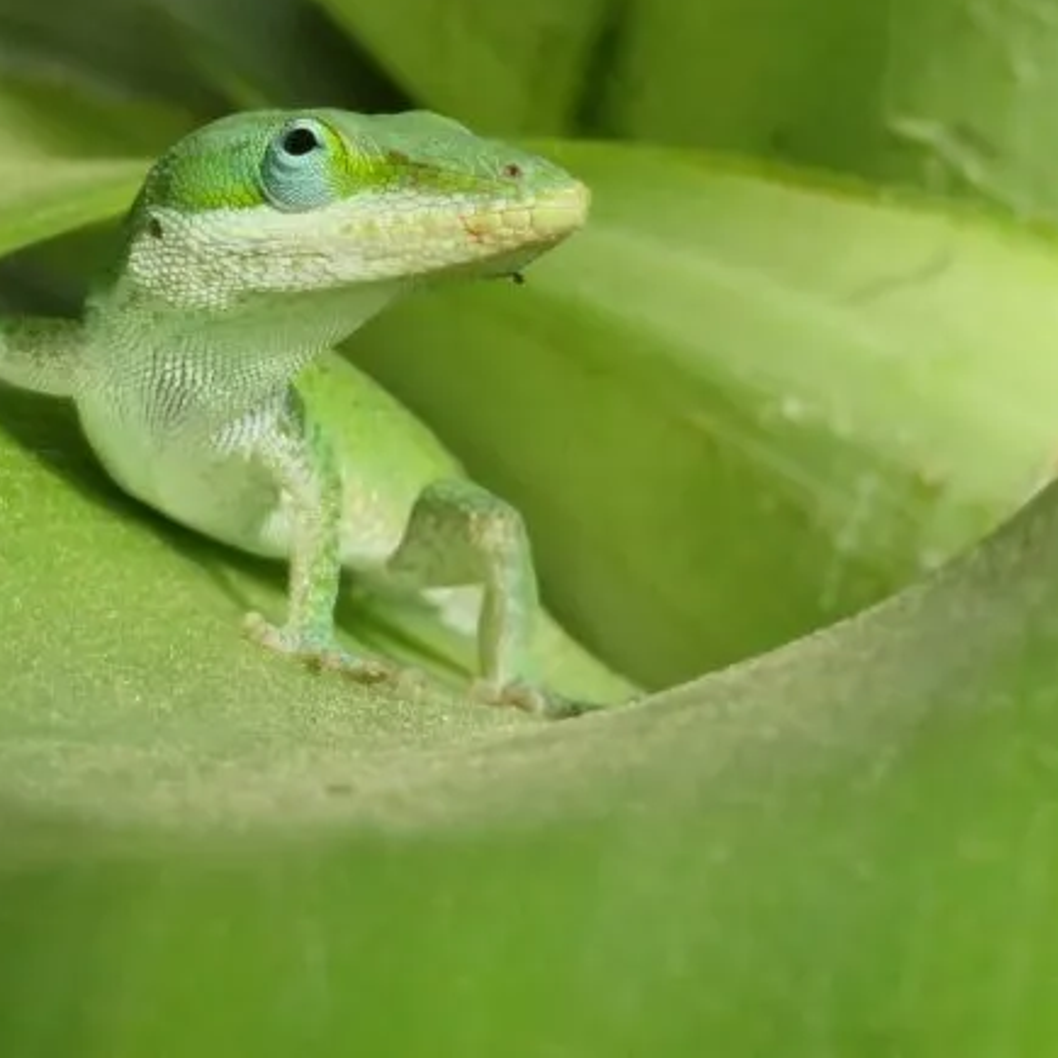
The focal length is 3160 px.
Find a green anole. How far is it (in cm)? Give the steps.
Pixel: (276, 378)
Edge pixels: (125, 215), (626, 684)
Span in pixels = sqrt((626 - 125)**2 + (684 - 215)**2) = 686 px
Physical span ~ 2.6 cm
Distance = focal length * physical span / span in pixels = 3160 * 2.6 / 686 = 12.0 cm
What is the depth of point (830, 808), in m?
0.071
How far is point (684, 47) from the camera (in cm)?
10.8
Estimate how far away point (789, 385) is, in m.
0.101
